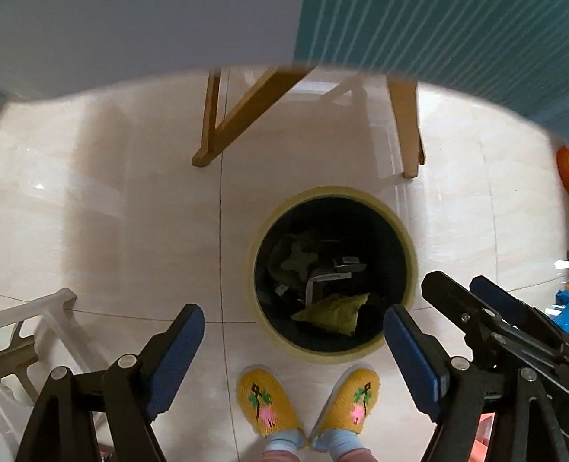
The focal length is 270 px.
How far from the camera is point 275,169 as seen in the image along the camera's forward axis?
0.424 meters

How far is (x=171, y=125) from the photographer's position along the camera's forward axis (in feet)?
1.387

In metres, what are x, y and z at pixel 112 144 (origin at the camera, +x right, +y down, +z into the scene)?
(-0.326, -0.166, 0.410)

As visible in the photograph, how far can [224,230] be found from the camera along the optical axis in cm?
41.0

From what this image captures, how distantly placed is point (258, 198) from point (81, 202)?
0.341 m

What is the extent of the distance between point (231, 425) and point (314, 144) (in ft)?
1.677

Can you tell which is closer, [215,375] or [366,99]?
[215,375]

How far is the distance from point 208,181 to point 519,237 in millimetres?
690

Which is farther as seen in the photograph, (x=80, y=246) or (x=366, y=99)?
(x=366, y=99)

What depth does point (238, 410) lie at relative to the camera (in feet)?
1.221

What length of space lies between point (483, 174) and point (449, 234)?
7.31 inches

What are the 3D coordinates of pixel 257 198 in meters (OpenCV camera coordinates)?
(-0.043, -0.051, 0.418)

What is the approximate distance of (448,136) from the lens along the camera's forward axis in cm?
45.8

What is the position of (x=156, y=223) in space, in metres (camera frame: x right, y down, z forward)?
(-0.210, -0.013, 0.401)

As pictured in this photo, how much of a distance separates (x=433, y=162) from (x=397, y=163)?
0.084 meters

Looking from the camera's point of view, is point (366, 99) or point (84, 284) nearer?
point (84, 284)

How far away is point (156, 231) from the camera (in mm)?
400

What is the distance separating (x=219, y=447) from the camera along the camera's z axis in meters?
0.359

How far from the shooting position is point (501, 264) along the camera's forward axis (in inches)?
17.34

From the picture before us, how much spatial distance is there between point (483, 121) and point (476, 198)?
222 millimetres

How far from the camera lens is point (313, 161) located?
431 millimetres
